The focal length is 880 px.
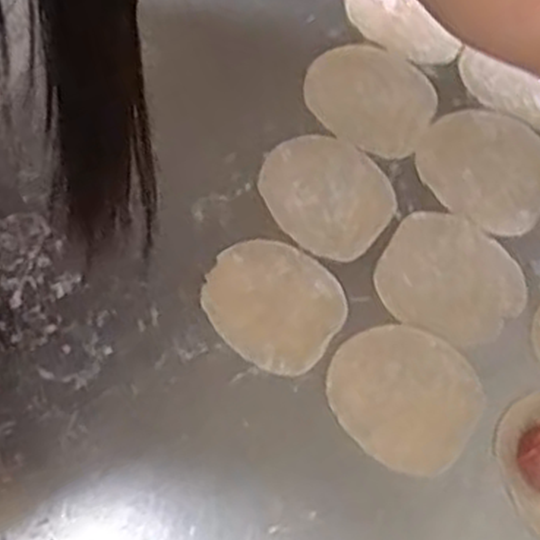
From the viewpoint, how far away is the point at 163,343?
0.49 meters

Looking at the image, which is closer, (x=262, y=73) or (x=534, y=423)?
(x=534, y=423)

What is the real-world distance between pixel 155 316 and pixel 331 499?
13.8 cm

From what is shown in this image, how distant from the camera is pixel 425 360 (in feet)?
1.60

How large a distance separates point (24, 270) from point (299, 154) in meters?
0.17

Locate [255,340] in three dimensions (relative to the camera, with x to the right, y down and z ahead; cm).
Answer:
(-0.8, 3.9, 49.1)

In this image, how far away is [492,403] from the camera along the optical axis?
0.48m

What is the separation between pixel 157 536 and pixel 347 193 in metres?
0.22

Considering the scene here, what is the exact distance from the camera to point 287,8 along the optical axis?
1.854 feet

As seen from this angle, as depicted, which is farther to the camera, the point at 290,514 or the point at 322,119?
the point at 322,119

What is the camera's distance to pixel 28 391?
48.0 centimetres

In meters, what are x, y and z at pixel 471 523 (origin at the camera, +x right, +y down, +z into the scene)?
(0.107, 0.134, 0.465)

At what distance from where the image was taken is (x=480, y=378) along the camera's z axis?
1.597 ft

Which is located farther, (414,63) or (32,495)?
(414,63)

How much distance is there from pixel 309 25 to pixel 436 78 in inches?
3.46

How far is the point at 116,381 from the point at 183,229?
0.10 meters

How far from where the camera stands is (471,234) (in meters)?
0.52

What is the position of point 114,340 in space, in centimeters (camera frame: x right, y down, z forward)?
(-8.5, 3.9, 49.0)

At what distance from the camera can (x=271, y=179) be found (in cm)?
52.5

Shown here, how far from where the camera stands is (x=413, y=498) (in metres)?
0.47

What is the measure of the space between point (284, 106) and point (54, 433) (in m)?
0.23
